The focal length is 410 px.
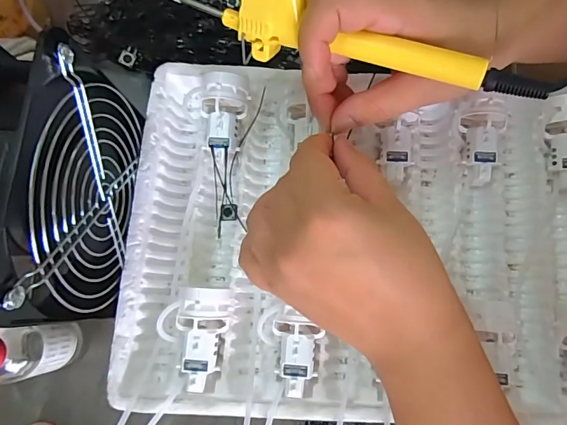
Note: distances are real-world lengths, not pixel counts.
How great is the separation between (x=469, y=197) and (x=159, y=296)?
25.6 cm

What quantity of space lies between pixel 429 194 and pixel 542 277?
0.337 ft

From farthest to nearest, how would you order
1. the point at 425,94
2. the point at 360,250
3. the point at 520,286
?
the point at 520,286 → the point at 425,94 → the point at 360,250

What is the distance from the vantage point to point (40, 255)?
0.693ft

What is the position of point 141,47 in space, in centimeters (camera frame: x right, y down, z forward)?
(-11.8, -13.9, 35.3)

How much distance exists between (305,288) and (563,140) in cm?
23.4

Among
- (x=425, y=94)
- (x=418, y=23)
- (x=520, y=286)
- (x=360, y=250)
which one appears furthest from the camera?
(x=520, y=286)

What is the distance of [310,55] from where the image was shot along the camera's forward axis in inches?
8.56

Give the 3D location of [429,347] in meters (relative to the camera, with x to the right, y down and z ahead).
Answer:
(0.070, 0.064, 0.195)

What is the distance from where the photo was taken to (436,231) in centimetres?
32.2

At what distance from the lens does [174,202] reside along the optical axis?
0.336 metres

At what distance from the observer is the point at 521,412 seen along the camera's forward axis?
26.8 cm

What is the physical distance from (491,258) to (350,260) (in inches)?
6.60

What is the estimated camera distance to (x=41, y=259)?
0.694ft

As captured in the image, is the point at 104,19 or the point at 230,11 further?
the point at 104,19

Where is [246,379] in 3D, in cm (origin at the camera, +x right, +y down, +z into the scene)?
(-2.6, 12.1, 30.6)

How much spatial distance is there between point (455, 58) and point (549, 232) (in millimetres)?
173

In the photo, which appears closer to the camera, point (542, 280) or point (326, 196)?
point (326, 196)

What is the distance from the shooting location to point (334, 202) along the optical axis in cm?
19.6

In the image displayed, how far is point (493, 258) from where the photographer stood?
303 mm

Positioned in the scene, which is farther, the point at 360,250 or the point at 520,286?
the point at 520,286

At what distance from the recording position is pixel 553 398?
276 mm

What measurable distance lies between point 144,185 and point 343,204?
0.168 metres
